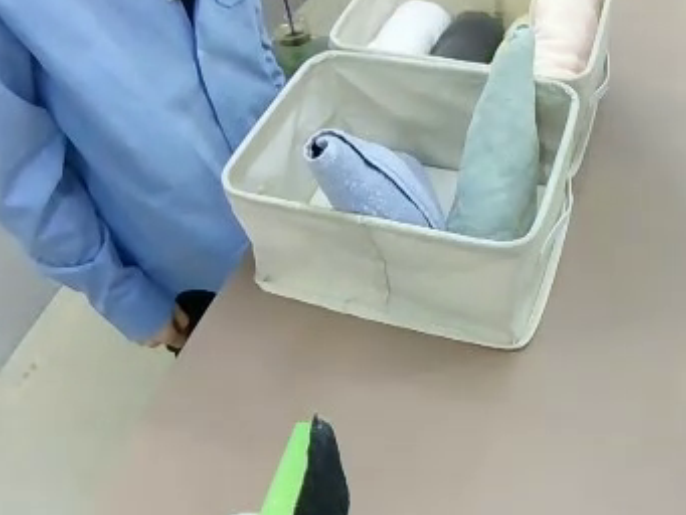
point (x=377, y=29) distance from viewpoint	33.5 inches.
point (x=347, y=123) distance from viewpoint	31.3 inches.
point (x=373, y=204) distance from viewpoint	25.2 inches.
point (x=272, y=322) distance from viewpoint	27.2 inches.
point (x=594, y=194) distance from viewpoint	29.2 inches.
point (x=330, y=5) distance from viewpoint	117.1 inches.
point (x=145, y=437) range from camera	24.7 inches.
